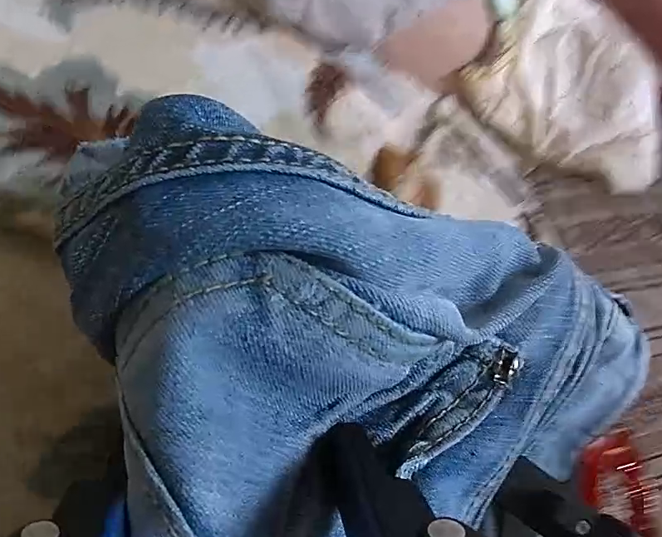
**which one closer to camera, the spot at pixel (464, 3) or the spot at pixel (49, 433)?**
The spot at pixel (49, 433).

**How long would a straight line from the spot at pixel (464, 3) to the spot at pixel (353, 392) be, in cm?**
About 67.9 cm.

**If you measured straight from the spot at pixel (183, 33) to the spot at pixel (49, 433) with a ruler, what would you get, in cm?**
About 30.6 cm.

**Guess how far the spot at pixel (20, 461) is from the lens. I need it in cm.**
About 13.6 cm.

**Is the spot at pixel (183, 33) farther from the camera than the spot at pixel (4, 65), or is it the other way around?**
The spot at pixel (183, 33).

**What depth does the camera see the spot at pixel (353, 392) at, in cm?**
About 9.9 cm.

**Can you tell how far the spot at pixel (604, 142) is from the camera, in cm?**
About 69.5 cm.

**Checking: how far is the spot at pixel (604, 142) from the spot at pixel (4, 65), in cm?**
About 77.0 cm.

